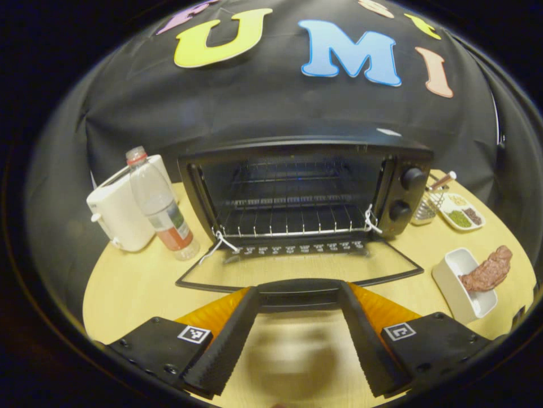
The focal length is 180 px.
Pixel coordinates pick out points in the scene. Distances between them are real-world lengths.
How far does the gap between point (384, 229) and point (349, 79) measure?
0.490m

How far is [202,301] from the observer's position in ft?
0.758

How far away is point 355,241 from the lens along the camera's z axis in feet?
0.953

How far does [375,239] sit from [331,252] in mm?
90

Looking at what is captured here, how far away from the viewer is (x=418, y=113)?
405mm

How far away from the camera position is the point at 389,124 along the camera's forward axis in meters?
0.456

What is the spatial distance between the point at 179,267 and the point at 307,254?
243mm

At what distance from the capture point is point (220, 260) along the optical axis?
30.1 centimetres

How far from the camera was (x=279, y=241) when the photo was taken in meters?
0.315

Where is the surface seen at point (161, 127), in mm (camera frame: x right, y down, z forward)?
(-387, -294, 484)

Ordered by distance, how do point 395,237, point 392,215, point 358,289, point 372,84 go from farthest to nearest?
point 372,84, point 395,237, point 392,215, point 358,289

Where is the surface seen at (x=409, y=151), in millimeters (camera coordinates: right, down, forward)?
(169, -77, 169)

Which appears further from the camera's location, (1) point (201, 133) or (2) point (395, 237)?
(1) point (201, 133)

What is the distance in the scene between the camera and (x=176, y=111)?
454mm

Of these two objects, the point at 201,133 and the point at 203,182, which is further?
the point at 201,133

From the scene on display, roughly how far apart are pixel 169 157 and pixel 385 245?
69.9 cm

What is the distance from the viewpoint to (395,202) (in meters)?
0.219
